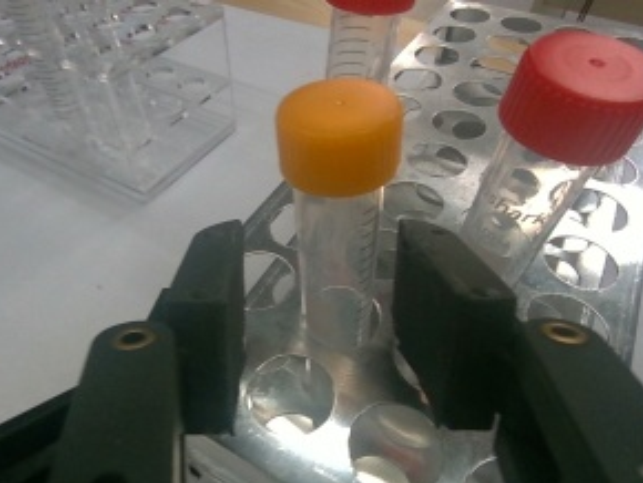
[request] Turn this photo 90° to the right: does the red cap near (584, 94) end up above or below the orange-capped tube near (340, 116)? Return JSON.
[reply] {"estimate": "below"}
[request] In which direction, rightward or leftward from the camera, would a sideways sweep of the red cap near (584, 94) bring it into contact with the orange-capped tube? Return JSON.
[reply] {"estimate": "leftward"}
